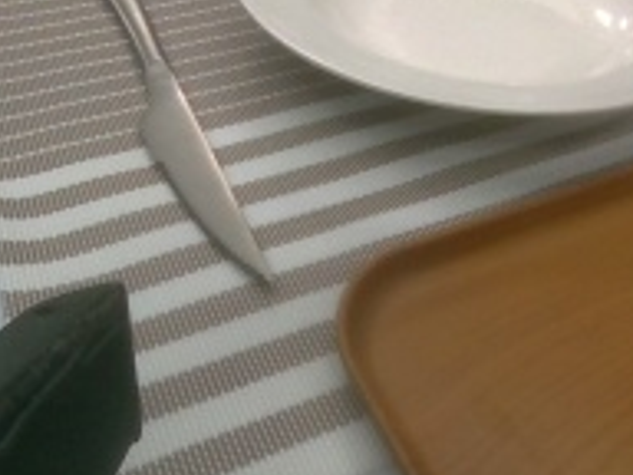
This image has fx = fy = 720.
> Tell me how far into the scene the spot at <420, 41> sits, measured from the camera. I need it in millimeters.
310 mm or so.
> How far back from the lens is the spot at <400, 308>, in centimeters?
It's about 20.9 cm away.
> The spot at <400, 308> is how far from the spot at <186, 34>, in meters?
0.180 m or so.
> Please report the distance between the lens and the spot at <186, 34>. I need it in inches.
Depth: 12.8 in.
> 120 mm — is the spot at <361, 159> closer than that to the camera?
No
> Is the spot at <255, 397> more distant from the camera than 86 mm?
Yes
